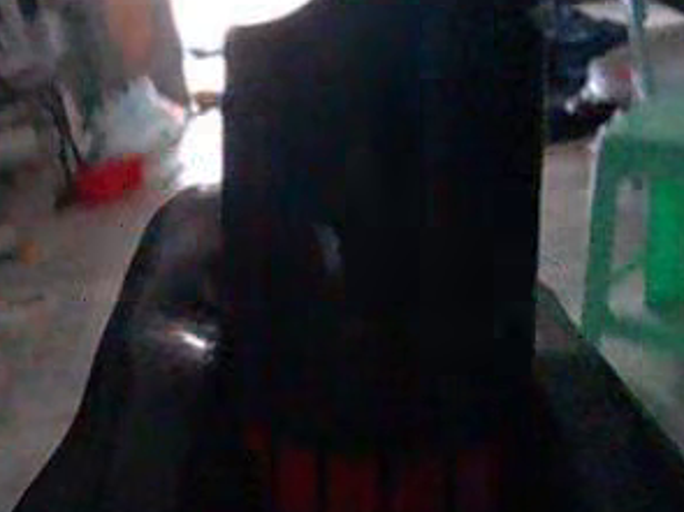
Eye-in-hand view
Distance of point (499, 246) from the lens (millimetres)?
65 mm
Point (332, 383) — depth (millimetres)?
65 mm
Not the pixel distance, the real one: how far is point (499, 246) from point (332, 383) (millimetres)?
15 mm
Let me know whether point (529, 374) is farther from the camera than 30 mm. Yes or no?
Yes
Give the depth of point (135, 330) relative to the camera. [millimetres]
70 mm
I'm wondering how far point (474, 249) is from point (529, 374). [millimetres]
11 mm
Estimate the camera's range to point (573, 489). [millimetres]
65 mm
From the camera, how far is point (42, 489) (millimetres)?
62 mm
